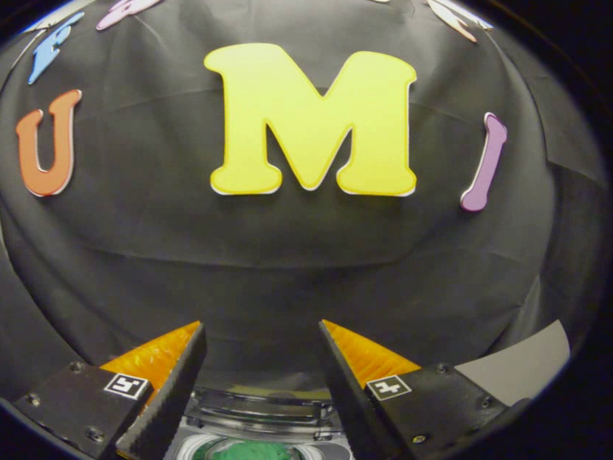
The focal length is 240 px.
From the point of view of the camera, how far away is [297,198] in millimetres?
390

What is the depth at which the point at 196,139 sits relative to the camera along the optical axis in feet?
1.06

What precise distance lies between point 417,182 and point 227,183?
0.34 metres

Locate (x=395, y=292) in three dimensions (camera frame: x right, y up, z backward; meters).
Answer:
(0.219, -0.168, -0.520)

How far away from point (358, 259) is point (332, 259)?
2.18 inches

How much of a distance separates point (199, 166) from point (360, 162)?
0.873 feet

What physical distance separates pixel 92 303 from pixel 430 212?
0.93 metres

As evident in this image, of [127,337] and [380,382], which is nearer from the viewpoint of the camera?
[380,382]

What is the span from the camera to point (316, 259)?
1.472 ft

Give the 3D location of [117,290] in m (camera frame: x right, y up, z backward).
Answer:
(-0.471, -0.178, -0.432)

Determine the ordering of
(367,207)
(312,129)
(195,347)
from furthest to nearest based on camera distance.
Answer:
(367,207)
(312,129)
(195,347)

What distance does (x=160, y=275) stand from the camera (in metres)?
0.43

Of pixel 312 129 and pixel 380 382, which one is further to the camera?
pixel 312 129

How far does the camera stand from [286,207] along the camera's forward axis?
39.5 cm

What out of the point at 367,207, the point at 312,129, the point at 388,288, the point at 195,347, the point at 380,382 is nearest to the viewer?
the point at 380,382

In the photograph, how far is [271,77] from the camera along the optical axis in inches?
11.47

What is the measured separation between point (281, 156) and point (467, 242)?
0.50m

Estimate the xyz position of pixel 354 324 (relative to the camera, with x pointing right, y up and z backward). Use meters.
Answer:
(0.132, -0.275, -0.553)

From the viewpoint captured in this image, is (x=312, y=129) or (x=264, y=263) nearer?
(x=312, y=129)

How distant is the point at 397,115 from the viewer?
33.7 centimetres

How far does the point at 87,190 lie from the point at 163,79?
304 mm

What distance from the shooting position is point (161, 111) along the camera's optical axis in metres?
0.29

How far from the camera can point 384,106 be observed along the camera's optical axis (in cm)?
32.8
